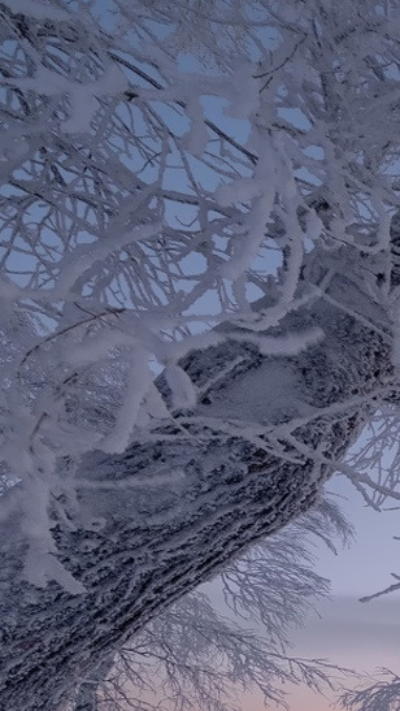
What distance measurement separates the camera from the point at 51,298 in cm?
173

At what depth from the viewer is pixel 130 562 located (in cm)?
348

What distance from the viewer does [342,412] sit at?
12.3ft

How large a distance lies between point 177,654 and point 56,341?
12624 millimetres

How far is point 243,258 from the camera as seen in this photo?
1622mm

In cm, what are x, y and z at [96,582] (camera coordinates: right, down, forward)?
(-33, 72, 347)

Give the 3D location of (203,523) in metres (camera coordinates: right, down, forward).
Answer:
(0.01, 0.54, 3.49)

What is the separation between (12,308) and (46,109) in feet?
1.52

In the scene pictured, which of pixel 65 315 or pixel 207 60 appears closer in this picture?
pixel 65 315

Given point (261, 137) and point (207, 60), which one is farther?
point (207, 60)

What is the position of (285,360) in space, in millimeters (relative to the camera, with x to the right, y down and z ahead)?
(298, 17, 3713)

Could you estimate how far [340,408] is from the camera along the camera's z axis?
3.27 meters

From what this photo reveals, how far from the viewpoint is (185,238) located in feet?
9.41

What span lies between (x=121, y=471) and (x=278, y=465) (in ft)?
1.72

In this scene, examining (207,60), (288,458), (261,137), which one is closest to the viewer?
(261,137)

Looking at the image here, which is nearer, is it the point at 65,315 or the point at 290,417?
the point at 65,315

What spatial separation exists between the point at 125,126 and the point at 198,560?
5.51 feet

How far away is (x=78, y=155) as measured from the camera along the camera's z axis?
3.87 m

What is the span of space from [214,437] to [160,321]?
1716 mm

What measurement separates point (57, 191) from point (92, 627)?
145 centimetres

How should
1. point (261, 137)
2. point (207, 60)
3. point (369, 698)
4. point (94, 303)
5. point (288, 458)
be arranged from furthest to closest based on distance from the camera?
point (369, 698), point (207, 60), point (288, 458), point (94, 303), point (261, 137)

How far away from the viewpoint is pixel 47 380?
254 centimetres

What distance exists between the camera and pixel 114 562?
346cm
